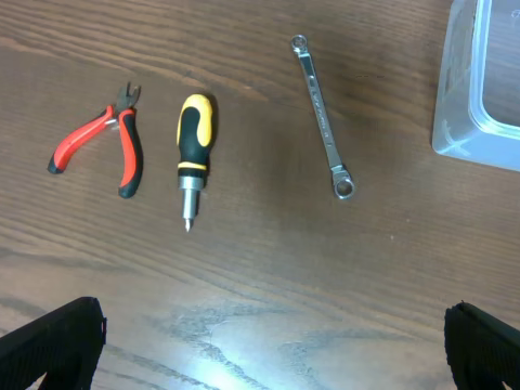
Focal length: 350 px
<question>Facing the camera, which way do I nudge the silver wrench at (x=343, y=185) so it gets nearer the yellow-and-black screwdriver at (x=194, y=129), my left or right?
(A) left
(B) right</question>
<answer>B</answer>
<question>Which way would a fan aimed from the yellow-and-black screwdriver at (x=194, y=129) at the silver wrench at (x=343, y=185) push the air, right or left as seen by the camera?
(A) left
(B) right</question>
<answer>B</answer>
